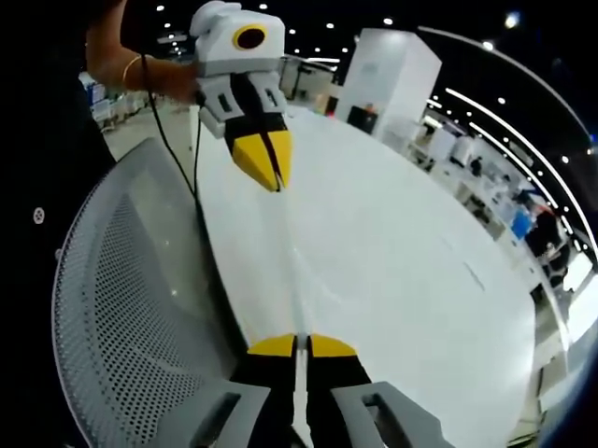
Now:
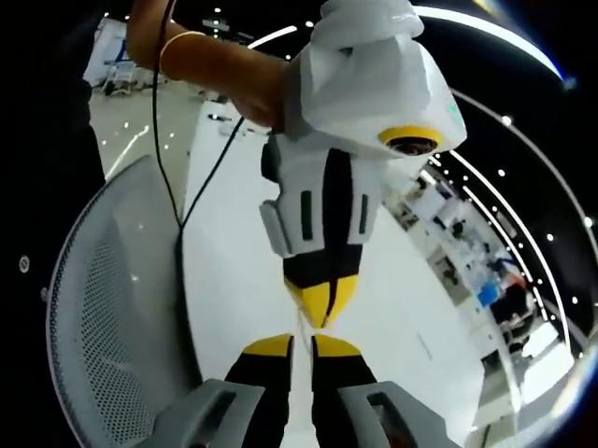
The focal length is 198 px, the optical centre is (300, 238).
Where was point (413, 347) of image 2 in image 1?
[463, 279]
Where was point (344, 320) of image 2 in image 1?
[387, 256]
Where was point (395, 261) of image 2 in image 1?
[423, 200]
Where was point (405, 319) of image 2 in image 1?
[447, 252]
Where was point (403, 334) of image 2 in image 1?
[450, 266]
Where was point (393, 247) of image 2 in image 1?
[417, 188]
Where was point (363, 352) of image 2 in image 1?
[415, 287]
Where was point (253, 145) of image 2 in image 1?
hidden
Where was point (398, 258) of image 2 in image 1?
[425, 196]
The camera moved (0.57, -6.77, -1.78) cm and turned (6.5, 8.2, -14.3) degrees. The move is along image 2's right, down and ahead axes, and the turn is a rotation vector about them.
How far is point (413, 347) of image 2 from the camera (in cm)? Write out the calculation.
Same point in image 1: (463, 279)
Lens distortion: too large to triangulate
Estimated depth ≈ 46.5 cm
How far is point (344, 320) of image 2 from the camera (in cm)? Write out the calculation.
Same point in image 1: (387, 256)
Lens distortion: too large to triangulate
Estimated depth ≈ 41.5 cm
